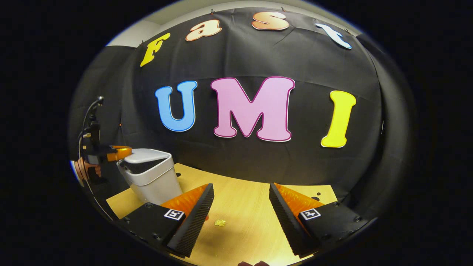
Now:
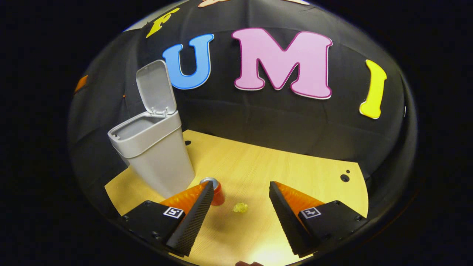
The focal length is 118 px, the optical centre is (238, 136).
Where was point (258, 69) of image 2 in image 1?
[231, 120]
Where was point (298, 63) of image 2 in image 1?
[262, 113]
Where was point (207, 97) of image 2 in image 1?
[194, 139]
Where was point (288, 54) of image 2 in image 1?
[254, 105]
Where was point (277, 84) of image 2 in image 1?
[246, 132]
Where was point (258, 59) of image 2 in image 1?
[230, 111]
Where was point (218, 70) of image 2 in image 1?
[201, 116]
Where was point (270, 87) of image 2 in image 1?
[241, 135]
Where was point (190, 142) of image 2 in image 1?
[180, 174]
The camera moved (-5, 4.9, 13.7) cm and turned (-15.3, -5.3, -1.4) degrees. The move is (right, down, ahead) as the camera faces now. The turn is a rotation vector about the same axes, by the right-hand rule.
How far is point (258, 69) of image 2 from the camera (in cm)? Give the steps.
In image 1: (231, 120)
Lens distortion: too large to triangulate
Depth ~ 34.4 cm
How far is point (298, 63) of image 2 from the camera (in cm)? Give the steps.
In image 1: (262, 113)
Lens distortion: too large to triangulate
Depth ~ 27.3 cm
